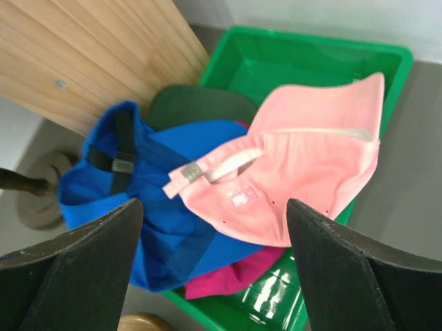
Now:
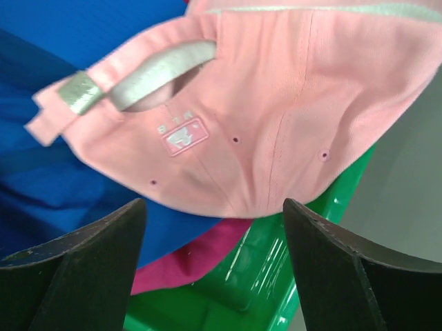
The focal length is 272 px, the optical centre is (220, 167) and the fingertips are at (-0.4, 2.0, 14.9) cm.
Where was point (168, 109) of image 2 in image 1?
[235, 183]
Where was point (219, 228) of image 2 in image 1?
[261, 253]
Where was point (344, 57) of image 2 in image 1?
[332, 155]
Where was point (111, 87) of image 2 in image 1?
[206, 170]
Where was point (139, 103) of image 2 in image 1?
[219, 179]
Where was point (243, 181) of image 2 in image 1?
[276, 226]
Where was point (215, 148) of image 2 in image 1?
[260, 206]
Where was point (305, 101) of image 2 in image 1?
[313, 179]
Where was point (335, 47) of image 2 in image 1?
[327, 150]
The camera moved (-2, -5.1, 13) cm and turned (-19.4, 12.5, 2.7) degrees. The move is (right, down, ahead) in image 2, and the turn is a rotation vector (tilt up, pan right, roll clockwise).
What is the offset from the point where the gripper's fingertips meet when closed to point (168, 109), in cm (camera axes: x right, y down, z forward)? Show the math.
In image 1: (235, 183)
Lens distortion: small
Corrected for the turn = (235, 183) rotated by (19.4, -12.5, -2.7) degrees = (173, 89)
Shift in y = 89 − 109 = -20 px
Pixels from centre = 89 − 167 = -78 px
Depth = (focal length × move down − pixels from centre × move ahead) ÷ shift = (272 × (-5.1) − (-78) × 13) ÷ (-20) = (-1387.2 − (-1014)) ÷ (-20) = -373.2 ÷ (-20) = 18.7 cm
Right of the camera = (x − centre x) × depth ÷ focal length = (168 − 220) × 18.7 ÷ 272 = -3.6 cm
Down from the camera = (y − centre y) × depth ÷ focal length = (109 − 167) × 18.7 ÷ 272 = -4.0 cm
Offset = (right, down, depth) − fingertips = (-3.6, -4.0, 18.7) − (-0.4, 2.0, 14.9) = (-3.2, -6.0, 3.8) cm
Would closing now pinch that exact spot? no
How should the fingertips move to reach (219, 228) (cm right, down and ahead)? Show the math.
In image 1: (261, 253)
Lens distortion: small
Corrected for the turn = (261, 253) rotated by (19.4, -12.5, -2.7) degrees = (202, 157)
Shift in y = 157 − 228 = -71 px
Pixels from centre = 157 − 167 = -10 px
Depth = (focal length × move down − pixels from centre × move ahead) ÷ shift = (272 × (-5.1) − (-10) × 13) ÷ (-71) = (-1387.2 − (-130)) ÷ (-71) = -1257.2 ÷ (-71) = 17.7 cm
Right of the camera = (x − centre x) × depth ÷ focal length = (219 − 220) × 17.7 ÷ 272 = -0.1 cm
Down from the camera = (y − centre y) × depth ÷ focal length = (228 − 167) × 17.7 ÷ 272 = 4.0 cm
Offset = (right, down, depth) − fingertips = (-0.1, 4.0, 17.7) − (-0.4, 2.0, 14.9) = (0.3, 2.0, 2.8) cm
Would closing now pinch that exact spot? no
